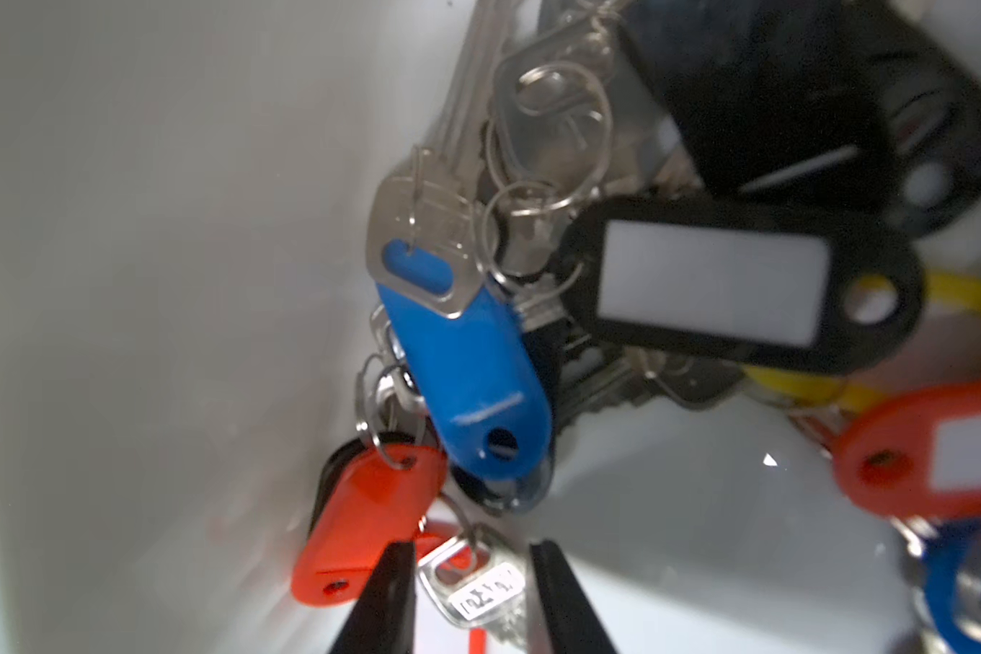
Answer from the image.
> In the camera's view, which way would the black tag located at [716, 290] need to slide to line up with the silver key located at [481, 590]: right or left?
left
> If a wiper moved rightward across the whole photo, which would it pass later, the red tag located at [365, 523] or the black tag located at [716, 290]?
the black tag
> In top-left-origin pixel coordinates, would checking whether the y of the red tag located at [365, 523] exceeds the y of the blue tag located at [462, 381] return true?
yes
